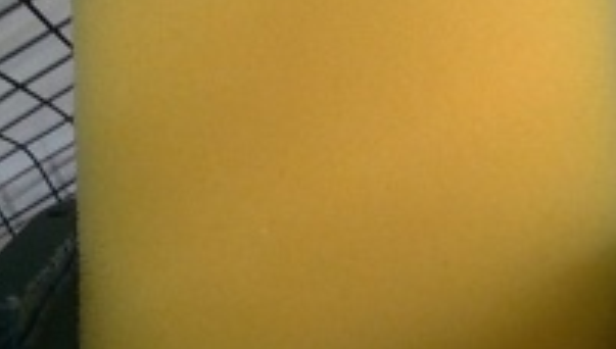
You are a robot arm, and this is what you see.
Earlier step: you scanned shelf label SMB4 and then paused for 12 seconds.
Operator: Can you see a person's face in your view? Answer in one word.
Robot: No
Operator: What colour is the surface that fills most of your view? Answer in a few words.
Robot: Yellow
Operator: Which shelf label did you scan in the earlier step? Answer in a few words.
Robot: SMB4
Operator: Report the depth difference of the point at (29,185) with respect to the point at (105,96). I need it in millimetres.
Robot: 82mm more distance.
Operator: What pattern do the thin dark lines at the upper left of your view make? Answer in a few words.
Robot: A crisscross grid
Operator: Say the depth of the sponge at (350,221). I need it in millimetres.
Robot: Roughly 77mm.
